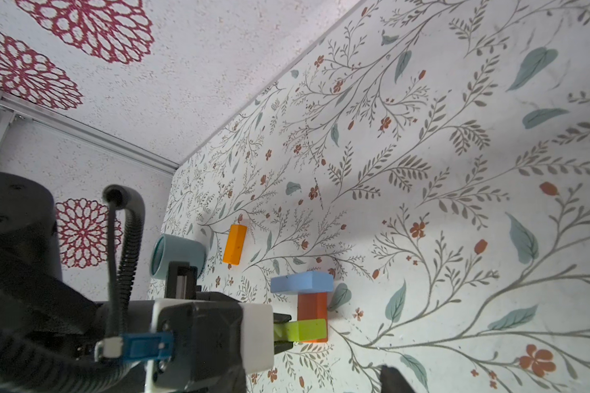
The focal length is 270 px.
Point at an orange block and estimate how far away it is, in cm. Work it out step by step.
Position in the image: (235, 244)
Edges: (230, 265), (239, 224)
Size in pixels = sqrt((239 - 230)^2 + (265 - 224)^2) = 42 px
Real size: about 6.1 cm
Depth = focal length * real size / size in pixels = 270 * 6.1 / 42 = 39.2 cm
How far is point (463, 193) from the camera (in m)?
0.205
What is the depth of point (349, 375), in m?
0.236
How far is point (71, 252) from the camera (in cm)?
68.1
